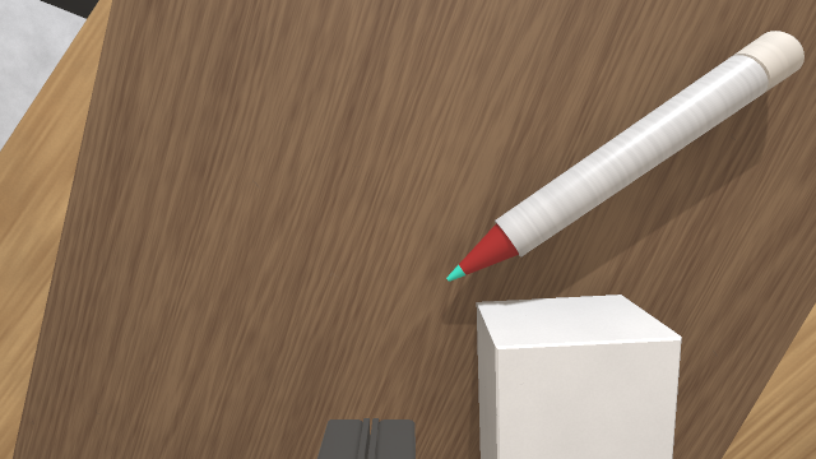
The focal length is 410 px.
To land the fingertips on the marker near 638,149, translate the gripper 3.6 in right, 3.2 in up and 1.7 in forward.
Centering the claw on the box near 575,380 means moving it 2.6 in right and 0.3 in up.
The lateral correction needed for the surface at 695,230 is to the right.
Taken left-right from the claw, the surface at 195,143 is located 2.9 in left.
